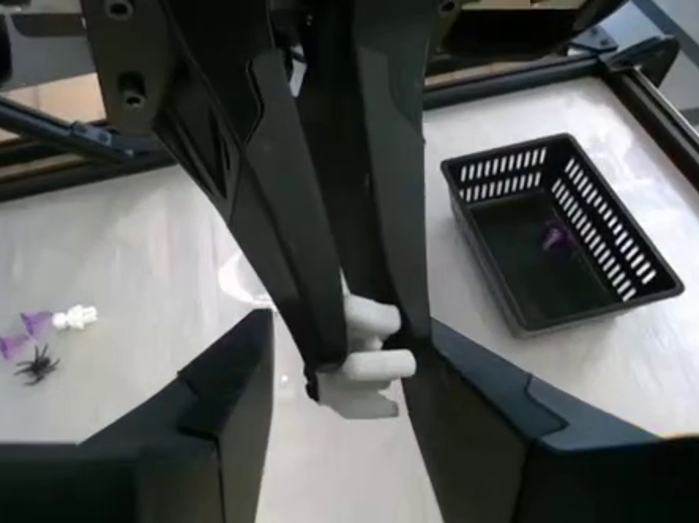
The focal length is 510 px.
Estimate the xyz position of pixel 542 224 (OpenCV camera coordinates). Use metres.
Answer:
(0.159, -0.031, 0.447)

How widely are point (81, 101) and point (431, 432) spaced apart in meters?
0.580

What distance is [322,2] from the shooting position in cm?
10.2

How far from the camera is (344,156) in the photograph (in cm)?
9.4

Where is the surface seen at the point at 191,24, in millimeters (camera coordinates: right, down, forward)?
(-25, -37, 79)

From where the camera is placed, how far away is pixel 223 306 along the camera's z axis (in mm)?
415

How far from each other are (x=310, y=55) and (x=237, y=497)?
0.281 feet

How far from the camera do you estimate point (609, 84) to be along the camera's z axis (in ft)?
1.787

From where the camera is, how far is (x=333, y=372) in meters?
0.084

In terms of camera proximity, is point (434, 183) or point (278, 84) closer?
point (278, 84)

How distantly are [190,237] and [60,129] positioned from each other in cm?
15.5

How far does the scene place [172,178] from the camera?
495 mm

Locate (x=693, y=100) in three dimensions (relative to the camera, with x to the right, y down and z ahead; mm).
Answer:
(1101, -521, 1755)

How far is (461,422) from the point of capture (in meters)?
0.080

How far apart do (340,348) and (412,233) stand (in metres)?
0.022

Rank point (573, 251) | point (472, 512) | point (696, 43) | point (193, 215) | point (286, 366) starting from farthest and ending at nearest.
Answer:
point (696, 43)
point (193, 215)
point (573, 251)
point (286, 366)
point (472, 512)

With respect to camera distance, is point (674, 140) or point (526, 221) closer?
point (526, 221)

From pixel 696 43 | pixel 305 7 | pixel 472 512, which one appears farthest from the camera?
pixel 696 43

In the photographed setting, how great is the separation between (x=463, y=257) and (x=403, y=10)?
35.8 centimetres

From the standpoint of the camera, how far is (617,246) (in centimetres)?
39.9

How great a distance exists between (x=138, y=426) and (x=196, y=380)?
0.52 inches

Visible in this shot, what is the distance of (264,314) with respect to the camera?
0.103 m

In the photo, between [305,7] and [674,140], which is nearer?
[305,7]
